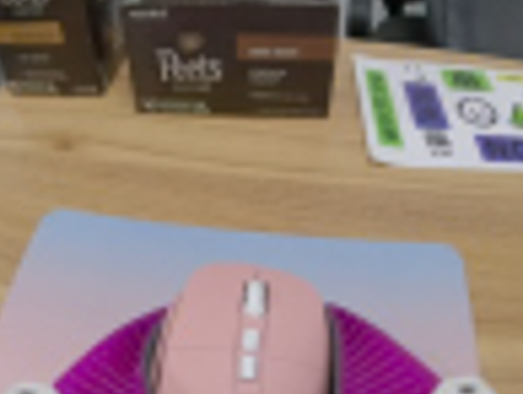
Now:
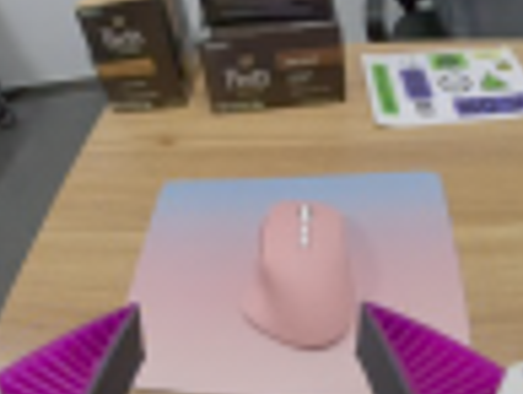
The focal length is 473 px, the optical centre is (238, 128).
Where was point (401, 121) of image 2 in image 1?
[406, 158]
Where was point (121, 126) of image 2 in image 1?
[11, 114]
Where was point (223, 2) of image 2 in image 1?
out of view
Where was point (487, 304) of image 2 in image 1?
out of view
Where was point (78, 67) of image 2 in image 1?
hidden
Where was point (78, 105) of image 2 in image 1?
hidden
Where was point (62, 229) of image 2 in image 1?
out of view
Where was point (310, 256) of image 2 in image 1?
out of view
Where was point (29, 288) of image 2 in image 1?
out of view
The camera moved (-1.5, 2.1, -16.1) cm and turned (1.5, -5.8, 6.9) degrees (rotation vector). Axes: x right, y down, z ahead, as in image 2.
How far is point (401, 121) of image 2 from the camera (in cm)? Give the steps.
Same point in image 1: (406, 158)
Lens distortion: too large to triangulate
Depth by eye ~ 46.9 cm
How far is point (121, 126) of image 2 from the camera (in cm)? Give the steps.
Same point in image 1: (11, 114)
Lens distortion: too large to triangulate
Depth by eye ~ 55.8 cm
